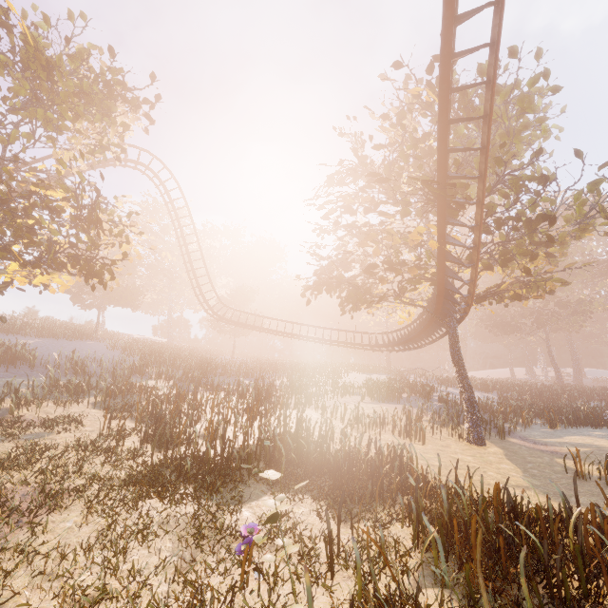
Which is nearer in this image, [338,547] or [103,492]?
[338,547]

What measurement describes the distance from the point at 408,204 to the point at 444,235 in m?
2.03

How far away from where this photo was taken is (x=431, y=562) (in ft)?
20.3

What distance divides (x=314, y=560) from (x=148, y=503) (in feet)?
14.1

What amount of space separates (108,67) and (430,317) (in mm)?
20062

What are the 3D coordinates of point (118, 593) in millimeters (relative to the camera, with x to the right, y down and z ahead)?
(-3105, 4836, 5082)

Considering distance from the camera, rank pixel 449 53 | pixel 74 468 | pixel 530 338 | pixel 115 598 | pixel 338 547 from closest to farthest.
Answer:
1. pixel 115 598
2. pixel 338 547
3. pixel 74 468
4. pixel 449 53
5. pixel 530 338

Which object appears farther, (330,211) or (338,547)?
(330,211)

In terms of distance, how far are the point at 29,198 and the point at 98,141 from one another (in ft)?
17.5

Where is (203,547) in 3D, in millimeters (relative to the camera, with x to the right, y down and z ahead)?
(-2113, 5138, 6410)

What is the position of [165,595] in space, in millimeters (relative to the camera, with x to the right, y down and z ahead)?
(-2350, 4950, 5168)

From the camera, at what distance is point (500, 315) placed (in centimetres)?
5069

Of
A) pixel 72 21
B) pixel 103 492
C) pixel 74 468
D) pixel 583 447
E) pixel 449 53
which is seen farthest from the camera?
pixel 583 447

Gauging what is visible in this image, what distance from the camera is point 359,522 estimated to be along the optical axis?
7562 mm

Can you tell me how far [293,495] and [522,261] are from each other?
2109 centimetres

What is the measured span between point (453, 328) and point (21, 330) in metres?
40.7

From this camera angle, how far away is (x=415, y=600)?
424 cm

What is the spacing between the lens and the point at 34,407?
539 inches

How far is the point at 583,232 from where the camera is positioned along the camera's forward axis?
14883mm

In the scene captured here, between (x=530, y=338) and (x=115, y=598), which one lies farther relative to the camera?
(x=530, y=338)

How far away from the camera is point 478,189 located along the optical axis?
11.0 metres

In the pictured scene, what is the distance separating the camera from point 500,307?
2216 inches

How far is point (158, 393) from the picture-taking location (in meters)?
17.8
